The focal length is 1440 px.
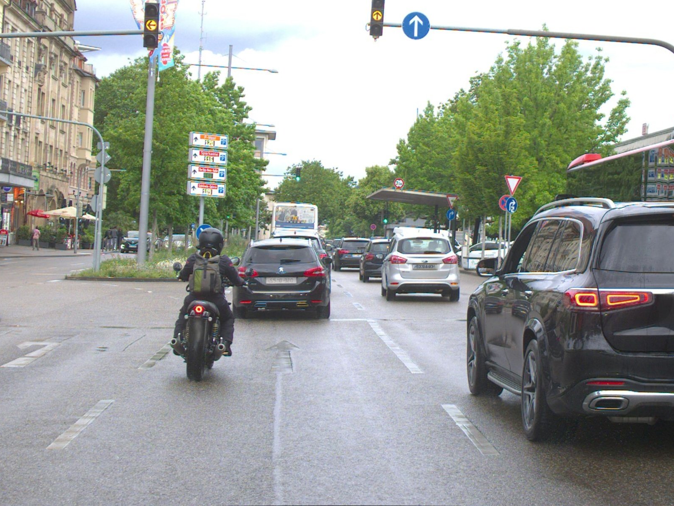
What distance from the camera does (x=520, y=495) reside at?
28.4 feet

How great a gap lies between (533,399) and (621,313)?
6.54ft

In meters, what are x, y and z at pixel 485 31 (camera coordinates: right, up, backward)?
(3.06, 4.54, -29.76)

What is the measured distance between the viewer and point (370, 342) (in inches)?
811

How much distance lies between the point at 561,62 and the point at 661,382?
2703 inches

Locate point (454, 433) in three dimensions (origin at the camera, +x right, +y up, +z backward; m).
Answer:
(0.92, -1.40, -11.31)

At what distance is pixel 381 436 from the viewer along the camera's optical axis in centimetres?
1108

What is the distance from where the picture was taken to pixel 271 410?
12528 mm

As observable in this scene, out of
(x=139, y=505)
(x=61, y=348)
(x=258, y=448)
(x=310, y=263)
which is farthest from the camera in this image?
(x=310, y=263)

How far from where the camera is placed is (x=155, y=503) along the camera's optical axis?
826 cm

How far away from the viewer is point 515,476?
9.18m

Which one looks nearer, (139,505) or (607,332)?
(139,505)

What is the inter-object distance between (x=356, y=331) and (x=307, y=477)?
1388 centimetres

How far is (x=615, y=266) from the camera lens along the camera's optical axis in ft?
31.5

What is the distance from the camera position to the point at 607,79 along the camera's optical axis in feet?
248

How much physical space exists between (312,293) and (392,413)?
12798mm

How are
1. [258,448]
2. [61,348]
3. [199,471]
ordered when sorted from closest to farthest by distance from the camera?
[199,471]
[258,448]
[61,348]

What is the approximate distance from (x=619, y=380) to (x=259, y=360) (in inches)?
338

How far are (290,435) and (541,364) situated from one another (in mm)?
1979

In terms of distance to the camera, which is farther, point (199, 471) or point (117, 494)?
point (199, 471)

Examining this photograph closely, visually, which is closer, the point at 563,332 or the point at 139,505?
the point at 139,505

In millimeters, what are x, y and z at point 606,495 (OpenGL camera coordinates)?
(1623, -1449, -8693)

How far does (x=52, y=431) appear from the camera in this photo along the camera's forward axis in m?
11.0
